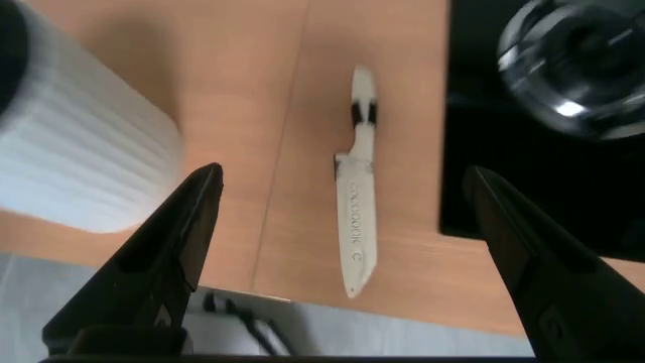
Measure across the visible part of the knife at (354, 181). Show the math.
True span ≈ 4.4 cm
Edges: (336, 182), (374, 181)
Apparent span = √((374 − 336)² + (182 − 181)²) = 38 px
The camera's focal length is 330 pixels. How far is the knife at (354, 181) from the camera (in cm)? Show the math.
Depth = focal length × true span ÷ apparent span = 330 × 4.4 ÷ 38 = 38.2 cm
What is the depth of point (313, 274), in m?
0.366
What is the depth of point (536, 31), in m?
0.436
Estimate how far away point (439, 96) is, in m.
0.431
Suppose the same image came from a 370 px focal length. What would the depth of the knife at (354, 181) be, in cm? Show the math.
Depth = focal length × true span ÷ apparent span = 370 × 4.4 ÷ 38 = 42.8 cm
